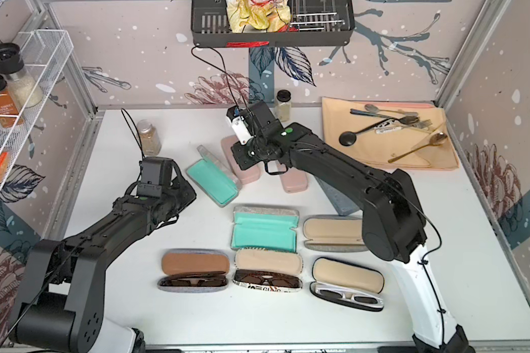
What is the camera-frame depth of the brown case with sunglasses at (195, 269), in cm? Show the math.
Opposite edges: (159, 269), (231, 269)
Physical size ~ 17.1 cm
Size in pixels = 231 - 159 = 72 px
Focal length ~ 370 px
Depth = focal length * physical size / size in pixels = 370 * 17.1 / 72 = 87.9 cm
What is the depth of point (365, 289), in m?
0.833
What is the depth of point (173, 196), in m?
0.810
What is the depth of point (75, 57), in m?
1.129
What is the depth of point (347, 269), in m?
0.847
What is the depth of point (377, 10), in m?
1.049
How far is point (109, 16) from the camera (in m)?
1.045
